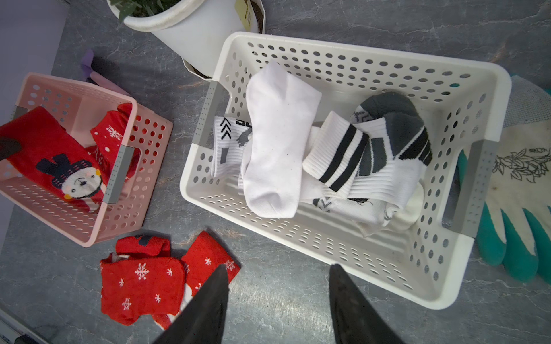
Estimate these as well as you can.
Q: need width of the white basket
Measure in millimetres. A rough figure will do. Leave out the unit.
A: 207
Q: Report the point-to-point distance between the white basket near (414, 263) and the plain white sock near (282, 99). Measure in millimetres. A rough figure will do. Leave out the unit.
A: 226
Q: From the image, estimate how long the white basket really is. Measure in millimetres. A rough figure will do. Leave out the unit.
A: 293
